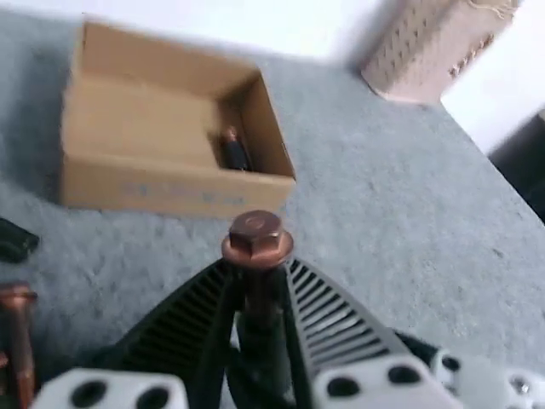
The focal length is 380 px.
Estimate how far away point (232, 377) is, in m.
0.126
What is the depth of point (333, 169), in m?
0.391
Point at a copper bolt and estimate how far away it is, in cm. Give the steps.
Location: (258, 239)
Opposite edges: (229, 230), (291, 251)
Span in the image = √((291 - 229)² + (251 - 230)²) = 65 px
True span ≈ 2.0 cm
Distance = focal length · true span / span in the image = 380 · 2.0 / 65 = 11.7 cm
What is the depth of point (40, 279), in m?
0.207
